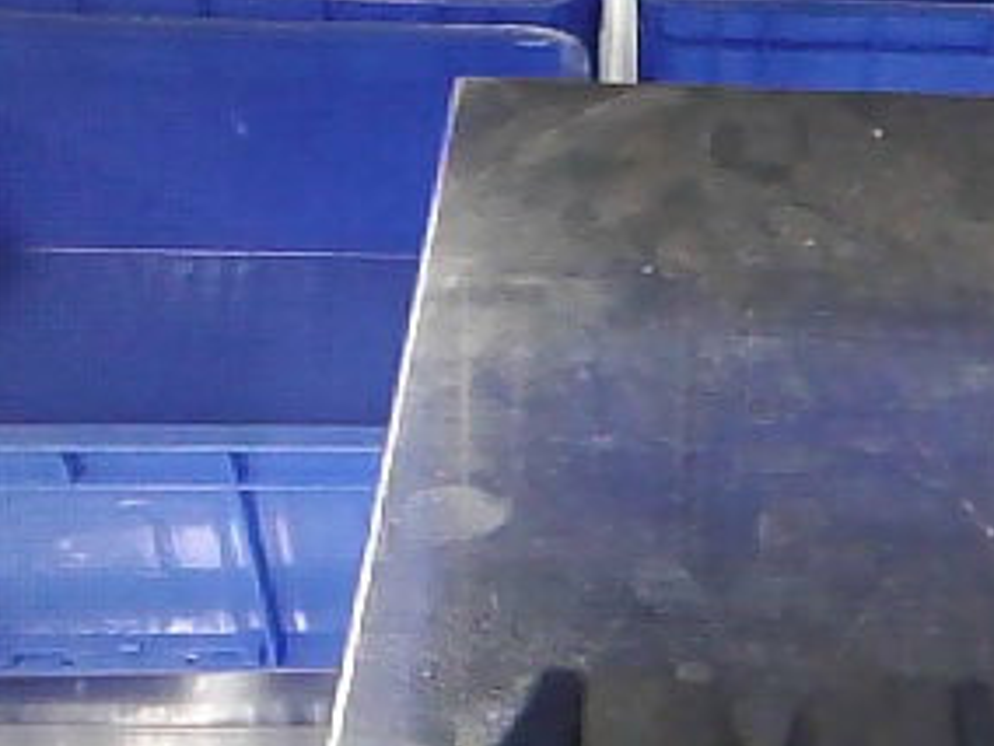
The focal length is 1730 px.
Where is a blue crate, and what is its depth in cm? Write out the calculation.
Pixel: (26, 306)
Edges: (97, 671), (111, 23)
Size in the image = √((111 - 97)² + (671 - 23)²) = 648 px
Real size ≈ 34.1 cm
Distance from the camera = focal length × real size / size in the image = 1730 × 34.1 / 648 = 91.0 cm
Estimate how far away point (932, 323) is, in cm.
42.9
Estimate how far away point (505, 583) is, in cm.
36.7
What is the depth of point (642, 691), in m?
0.112
